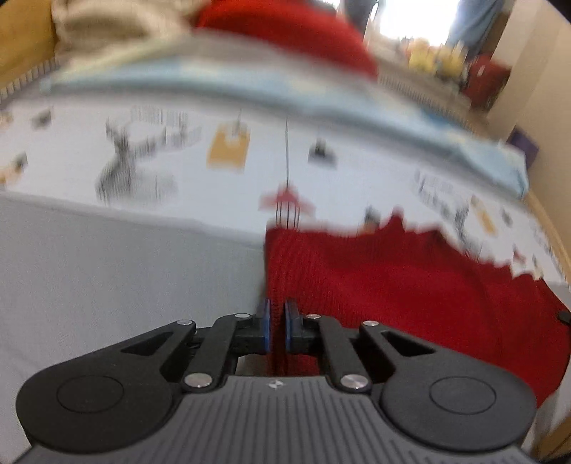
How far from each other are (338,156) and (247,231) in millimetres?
277

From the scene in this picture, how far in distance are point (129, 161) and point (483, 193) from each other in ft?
2.91

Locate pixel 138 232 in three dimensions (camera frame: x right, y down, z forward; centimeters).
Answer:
(-16.4, -0.8, 28.1)

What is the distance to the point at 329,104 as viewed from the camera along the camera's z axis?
62.6 centimetres

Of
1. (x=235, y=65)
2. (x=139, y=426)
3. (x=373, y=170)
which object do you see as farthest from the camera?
(x=235, y=65)

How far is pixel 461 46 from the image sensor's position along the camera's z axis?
3.718ft

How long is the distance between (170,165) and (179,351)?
1.135ft

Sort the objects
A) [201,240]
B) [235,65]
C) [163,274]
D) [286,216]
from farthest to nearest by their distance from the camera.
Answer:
[235,65] > [286,216] > [201,240] > [163,274]

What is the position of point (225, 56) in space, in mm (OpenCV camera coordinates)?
(-148, -509, 602)

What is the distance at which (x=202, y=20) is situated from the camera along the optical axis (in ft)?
1.80

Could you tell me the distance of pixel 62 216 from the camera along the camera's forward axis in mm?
262

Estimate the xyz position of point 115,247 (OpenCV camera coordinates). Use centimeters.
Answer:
(-18.5, 0.9, 26.1)

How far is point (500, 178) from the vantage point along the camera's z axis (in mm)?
731

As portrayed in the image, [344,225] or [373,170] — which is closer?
[344,225]

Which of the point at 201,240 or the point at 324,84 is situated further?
the point at 324,84

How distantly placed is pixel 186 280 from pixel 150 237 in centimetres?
7.1

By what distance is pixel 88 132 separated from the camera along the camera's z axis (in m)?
0.37

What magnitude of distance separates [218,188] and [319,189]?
0.518 feet

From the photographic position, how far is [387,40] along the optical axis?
1.33 meters

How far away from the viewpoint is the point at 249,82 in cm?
59.6

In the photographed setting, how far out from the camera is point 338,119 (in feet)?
2.02

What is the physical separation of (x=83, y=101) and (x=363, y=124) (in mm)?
717

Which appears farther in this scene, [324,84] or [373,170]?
[324,84]
